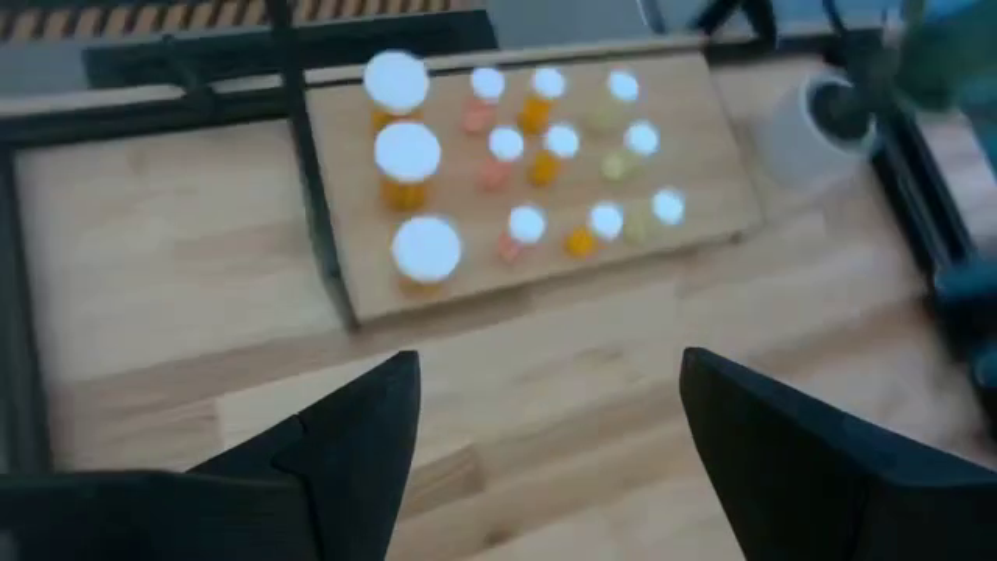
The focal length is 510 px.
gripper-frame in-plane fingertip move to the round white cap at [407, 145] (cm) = left: 8, up: 3
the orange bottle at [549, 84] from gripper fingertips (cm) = 33
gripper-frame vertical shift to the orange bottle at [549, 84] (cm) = up: 7
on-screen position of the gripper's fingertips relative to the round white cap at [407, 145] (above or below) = below
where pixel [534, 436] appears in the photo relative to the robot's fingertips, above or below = below
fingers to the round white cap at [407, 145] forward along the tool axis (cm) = 26
